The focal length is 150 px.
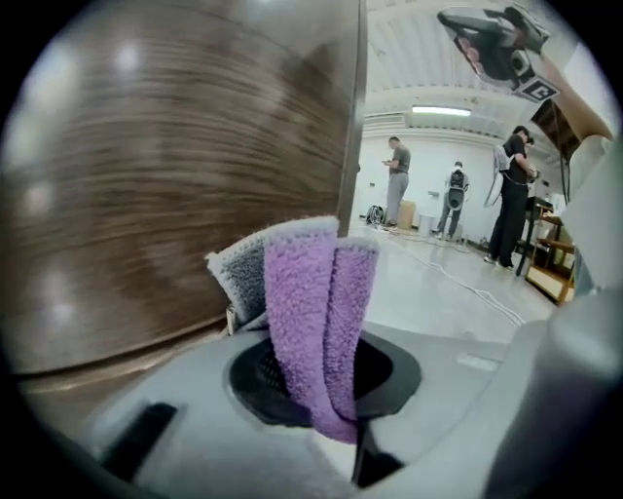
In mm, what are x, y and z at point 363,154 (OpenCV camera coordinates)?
(1468, -2893, 4109)

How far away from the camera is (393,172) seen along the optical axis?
2.222 meters

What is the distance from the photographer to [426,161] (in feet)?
10.172

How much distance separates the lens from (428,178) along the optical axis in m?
3.188

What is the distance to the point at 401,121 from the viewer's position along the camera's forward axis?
272.1 cm

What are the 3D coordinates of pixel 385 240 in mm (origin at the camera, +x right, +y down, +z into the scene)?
(744, -65, 1506)

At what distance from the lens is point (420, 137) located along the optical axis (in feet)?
9.686

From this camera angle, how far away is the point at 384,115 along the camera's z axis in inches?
109.73

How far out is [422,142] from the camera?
301.3 cm

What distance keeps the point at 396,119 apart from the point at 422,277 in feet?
13.674

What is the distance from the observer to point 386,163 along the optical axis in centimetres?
227.7

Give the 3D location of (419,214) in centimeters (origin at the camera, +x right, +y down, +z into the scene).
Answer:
(277.6, -85.3, 351.2)

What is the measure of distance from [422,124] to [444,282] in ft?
15.504

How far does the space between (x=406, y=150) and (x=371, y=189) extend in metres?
2.154

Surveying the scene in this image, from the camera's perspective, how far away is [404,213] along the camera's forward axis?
3.187 m
